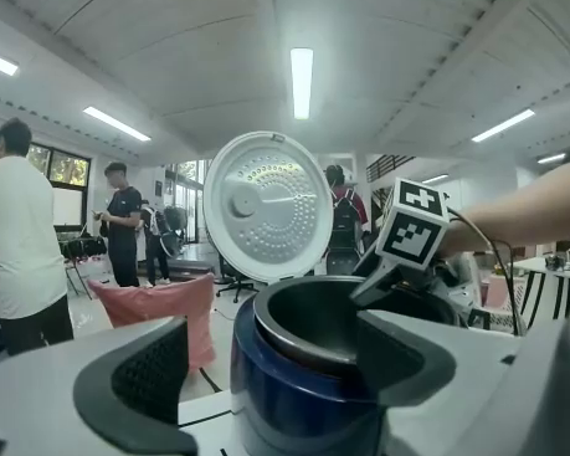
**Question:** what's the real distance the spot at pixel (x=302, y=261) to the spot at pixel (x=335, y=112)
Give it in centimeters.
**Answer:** Estimated: 301.1 centimeters.

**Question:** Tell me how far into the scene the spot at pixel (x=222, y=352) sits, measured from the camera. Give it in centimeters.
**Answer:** Looks like 142.0 centimeters.

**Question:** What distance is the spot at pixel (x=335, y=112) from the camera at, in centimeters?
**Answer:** About 259.8 centimeters from the camera.

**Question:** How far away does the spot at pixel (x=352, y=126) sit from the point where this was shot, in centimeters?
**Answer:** The spot at pixel (x=352, y=126) sits about 299.8 centimeters away.

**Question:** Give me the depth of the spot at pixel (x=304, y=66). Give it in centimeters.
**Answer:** Maybe 135.2 centimeters.

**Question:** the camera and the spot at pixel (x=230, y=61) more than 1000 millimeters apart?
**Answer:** yes

